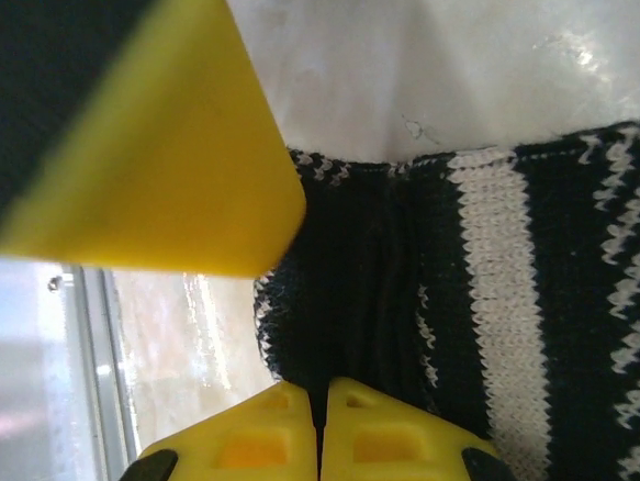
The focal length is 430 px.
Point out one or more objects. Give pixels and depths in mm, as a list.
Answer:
- sock [511, 301]: 73 mm

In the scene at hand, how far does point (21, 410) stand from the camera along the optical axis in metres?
0.334

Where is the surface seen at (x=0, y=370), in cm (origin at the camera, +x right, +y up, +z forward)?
(-29.8, -12.1, 39.2)

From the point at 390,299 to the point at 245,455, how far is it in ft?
0.131

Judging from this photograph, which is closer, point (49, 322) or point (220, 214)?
point (220, 214)

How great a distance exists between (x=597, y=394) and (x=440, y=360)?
0.025m

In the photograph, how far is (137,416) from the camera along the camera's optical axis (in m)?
0.192

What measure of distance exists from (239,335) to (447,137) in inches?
3.52

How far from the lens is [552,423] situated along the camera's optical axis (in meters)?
0.069

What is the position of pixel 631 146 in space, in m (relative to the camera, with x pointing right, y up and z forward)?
(0.046, 0.014, 0.063)

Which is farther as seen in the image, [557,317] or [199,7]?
[557,317]

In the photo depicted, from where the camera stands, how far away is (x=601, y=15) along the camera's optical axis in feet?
0.243

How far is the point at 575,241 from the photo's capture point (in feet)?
0.220

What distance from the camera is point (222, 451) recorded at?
0.223 feet

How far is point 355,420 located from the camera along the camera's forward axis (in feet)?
0.239

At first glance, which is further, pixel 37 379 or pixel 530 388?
pixel 37 379

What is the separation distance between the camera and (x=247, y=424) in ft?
0.233
